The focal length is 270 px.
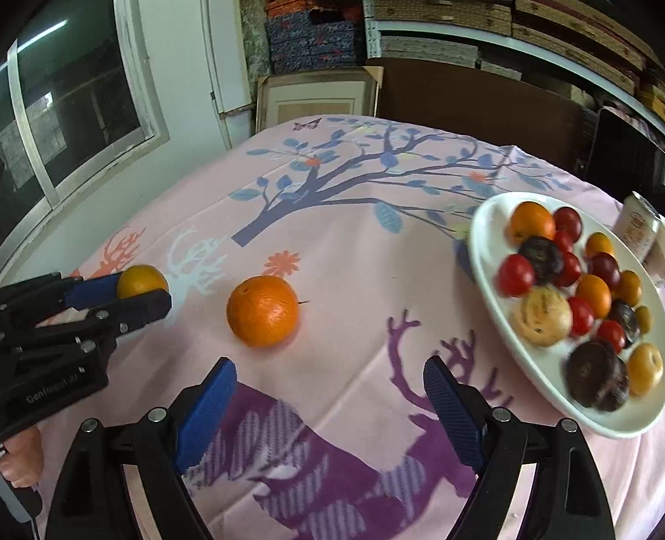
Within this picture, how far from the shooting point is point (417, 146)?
0.379 metres

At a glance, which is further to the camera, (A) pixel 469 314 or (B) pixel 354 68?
(B) pixel 354 68

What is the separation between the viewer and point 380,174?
312 mm

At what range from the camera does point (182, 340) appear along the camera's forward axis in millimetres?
173

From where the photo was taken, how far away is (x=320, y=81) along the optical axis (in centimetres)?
96.9

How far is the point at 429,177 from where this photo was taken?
0.311 m

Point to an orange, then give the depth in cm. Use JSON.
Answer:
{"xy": [263, 310], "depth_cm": 14.5}

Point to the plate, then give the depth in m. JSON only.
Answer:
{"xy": [486, 235], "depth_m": 0.191}

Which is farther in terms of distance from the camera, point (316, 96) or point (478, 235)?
point (316, 96)

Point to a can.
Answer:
[636, 229]

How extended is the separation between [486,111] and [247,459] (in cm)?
112.1

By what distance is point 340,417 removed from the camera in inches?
5.16

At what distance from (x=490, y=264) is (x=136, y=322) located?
241mm

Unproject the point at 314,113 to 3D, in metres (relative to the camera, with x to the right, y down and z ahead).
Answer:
(-0.078, -0.703, 1.054)

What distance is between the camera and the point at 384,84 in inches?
35.02

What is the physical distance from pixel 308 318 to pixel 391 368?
6.5cm

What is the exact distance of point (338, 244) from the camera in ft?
0.742

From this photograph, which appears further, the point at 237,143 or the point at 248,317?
the point at 237,143

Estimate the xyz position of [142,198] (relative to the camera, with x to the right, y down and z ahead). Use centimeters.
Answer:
(-83.6, -33.5, 93.9)

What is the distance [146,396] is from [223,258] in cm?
13.6
